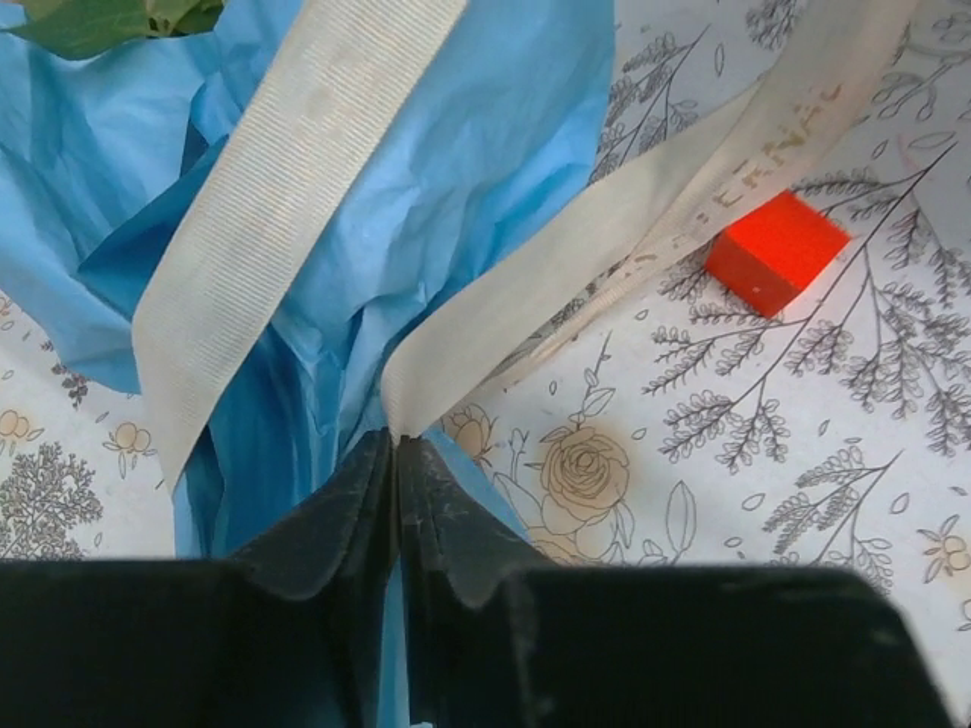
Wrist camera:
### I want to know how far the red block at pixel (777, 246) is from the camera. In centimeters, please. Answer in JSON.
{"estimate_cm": 17.1}

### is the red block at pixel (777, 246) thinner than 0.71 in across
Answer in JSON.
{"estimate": false}

